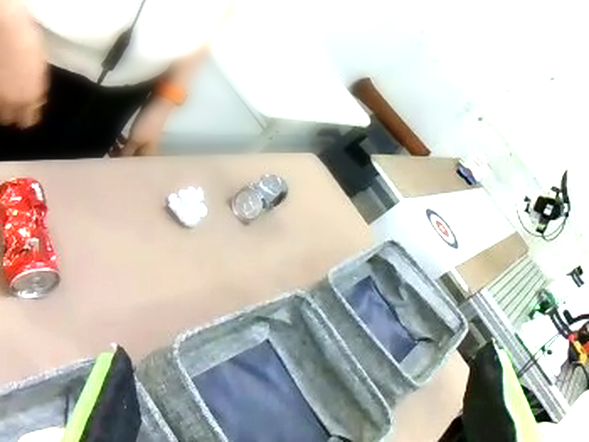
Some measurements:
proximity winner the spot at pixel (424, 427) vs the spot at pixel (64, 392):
the spot at pixel (64, 392)
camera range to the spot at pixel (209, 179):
951 mm
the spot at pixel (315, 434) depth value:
742 mm
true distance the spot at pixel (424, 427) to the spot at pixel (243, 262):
402 mm
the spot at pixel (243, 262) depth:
873 mm
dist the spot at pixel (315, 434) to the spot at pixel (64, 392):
350 mm
